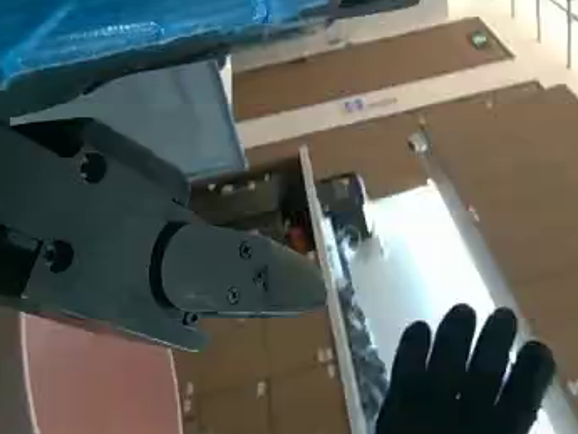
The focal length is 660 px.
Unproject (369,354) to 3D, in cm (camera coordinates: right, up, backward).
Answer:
(31.8, -53.2, -259.8)

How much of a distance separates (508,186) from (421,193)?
1.426 ft

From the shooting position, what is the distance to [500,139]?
132.67 inches

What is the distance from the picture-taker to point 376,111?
12.809 feet

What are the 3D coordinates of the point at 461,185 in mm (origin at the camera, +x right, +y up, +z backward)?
(843, 156, -3148)

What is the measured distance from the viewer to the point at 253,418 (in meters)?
2.38

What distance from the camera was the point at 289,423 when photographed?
2.33 meters

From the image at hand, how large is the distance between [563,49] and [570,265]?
2.15 meters

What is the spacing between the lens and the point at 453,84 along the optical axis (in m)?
3.99

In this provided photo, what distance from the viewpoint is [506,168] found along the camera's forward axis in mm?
3177

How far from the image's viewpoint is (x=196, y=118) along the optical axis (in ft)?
3.61

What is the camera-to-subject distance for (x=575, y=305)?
8.074 feet

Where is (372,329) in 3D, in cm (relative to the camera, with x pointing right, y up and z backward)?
(34.3, -45.1, -269.0)

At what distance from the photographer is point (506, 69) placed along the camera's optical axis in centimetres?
404.4

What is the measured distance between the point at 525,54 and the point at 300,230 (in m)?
2.13

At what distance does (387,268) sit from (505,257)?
51.7 cm
